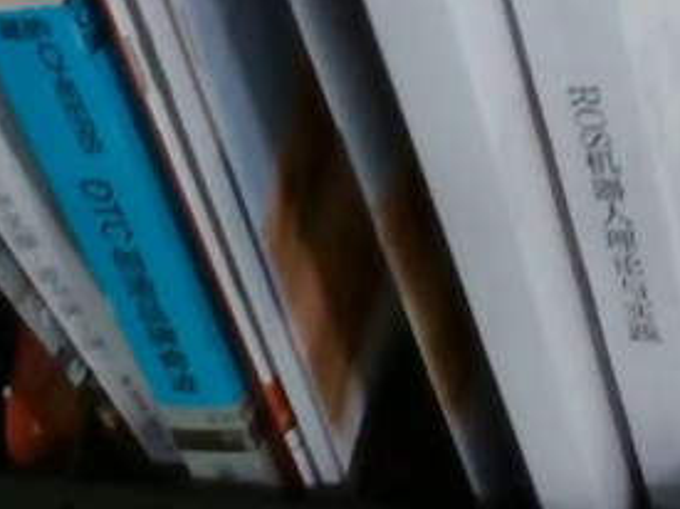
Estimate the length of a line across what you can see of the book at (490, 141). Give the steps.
Real size ~ 2.0 cm
Edges: (422, 164), (537, 126)
Apparent size = sqrt((537 - 422)**2 + (164 - 126)**2) = 121 px
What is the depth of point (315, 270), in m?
0.32
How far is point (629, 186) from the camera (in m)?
0.26
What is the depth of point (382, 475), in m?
0.35
